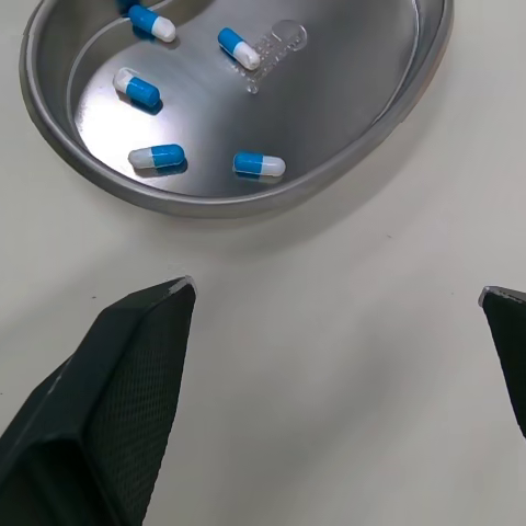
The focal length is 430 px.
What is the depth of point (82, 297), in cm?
14.2
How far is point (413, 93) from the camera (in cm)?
15.5
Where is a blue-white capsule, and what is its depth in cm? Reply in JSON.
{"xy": [231, 41], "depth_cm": 16.9}
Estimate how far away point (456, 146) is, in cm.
17.9
